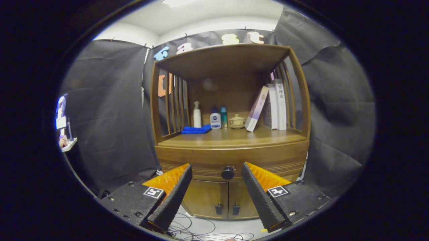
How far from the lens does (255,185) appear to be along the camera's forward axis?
0.085m

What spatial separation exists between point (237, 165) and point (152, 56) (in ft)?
5.545

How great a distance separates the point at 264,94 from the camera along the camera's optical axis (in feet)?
1.432

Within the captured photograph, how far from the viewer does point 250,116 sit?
1.673 ft

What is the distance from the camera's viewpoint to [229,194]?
0.301 metres

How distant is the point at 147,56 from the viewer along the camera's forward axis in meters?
0.960

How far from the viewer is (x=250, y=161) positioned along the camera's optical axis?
0.945ft

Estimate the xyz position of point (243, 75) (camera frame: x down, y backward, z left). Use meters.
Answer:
(-0.334, -0.606, -0.163)

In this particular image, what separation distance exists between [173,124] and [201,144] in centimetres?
24.8

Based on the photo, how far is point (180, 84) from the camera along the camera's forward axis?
0.577m

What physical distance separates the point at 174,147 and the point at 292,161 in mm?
400

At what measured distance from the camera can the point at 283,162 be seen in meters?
0.269

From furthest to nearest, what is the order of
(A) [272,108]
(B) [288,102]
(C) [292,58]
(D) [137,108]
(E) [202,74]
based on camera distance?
1. (D) [137,108]
2. (E) [202,74]
3. (A) [272,108]
4. (B) [288,102]
5. (C) [292,58]

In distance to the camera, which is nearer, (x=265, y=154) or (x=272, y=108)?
(x=265, y=154)

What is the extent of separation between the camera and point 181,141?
1.276 feet

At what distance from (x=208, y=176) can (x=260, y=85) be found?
61.7 cm

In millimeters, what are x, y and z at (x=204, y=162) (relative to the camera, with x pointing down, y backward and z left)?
(142, -314, 42)

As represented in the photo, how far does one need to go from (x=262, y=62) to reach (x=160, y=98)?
105.5 centimetres

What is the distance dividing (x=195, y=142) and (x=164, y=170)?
0.191 meters

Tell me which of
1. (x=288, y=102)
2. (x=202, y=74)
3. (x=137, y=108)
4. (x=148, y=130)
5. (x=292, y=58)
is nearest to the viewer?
(x=292, y=58)

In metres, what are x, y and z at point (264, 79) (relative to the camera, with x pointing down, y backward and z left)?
(-0.307, -0.586, -0.297)

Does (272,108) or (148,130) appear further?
(148,130)

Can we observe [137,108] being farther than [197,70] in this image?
Yes
